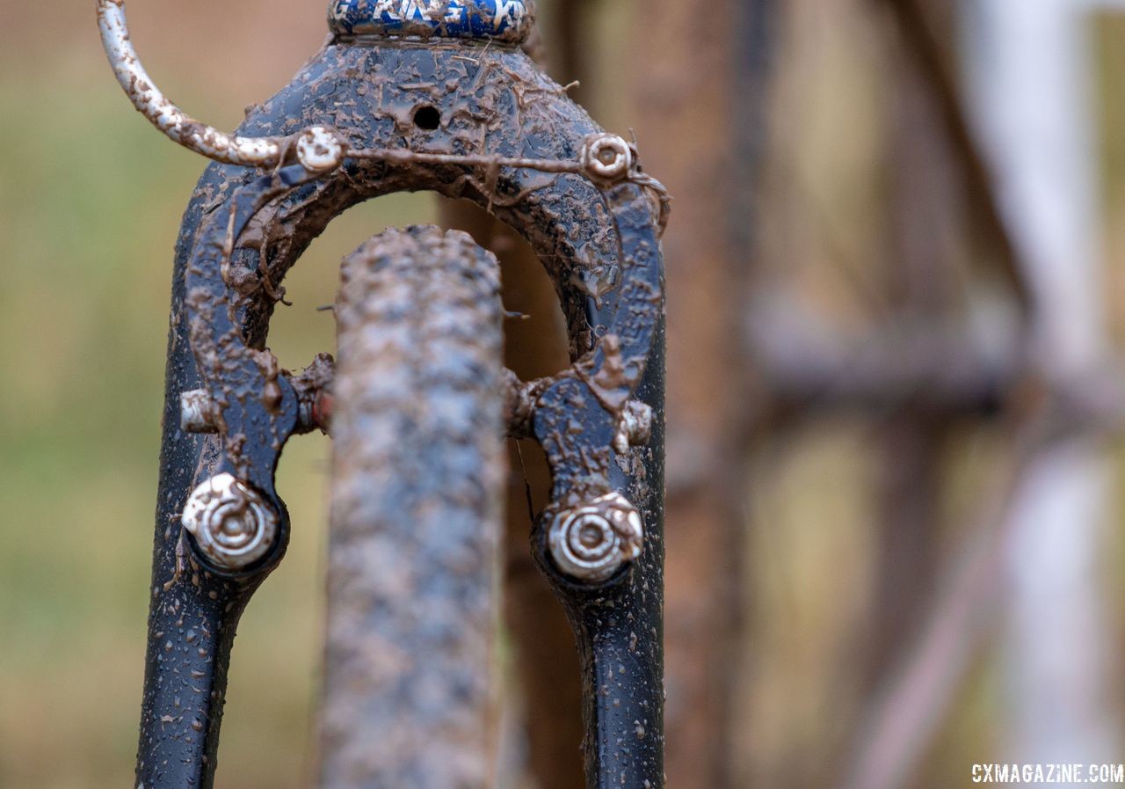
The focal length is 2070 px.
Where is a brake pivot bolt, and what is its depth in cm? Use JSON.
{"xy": [229, 522], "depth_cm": 44.2}
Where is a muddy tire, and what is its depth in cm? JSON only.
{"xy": [415, 515], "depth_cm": 40.3}
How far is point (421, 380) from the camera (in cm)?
41.3
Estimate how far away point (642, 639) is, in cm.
47.0
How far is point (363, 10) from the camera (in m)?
0.49
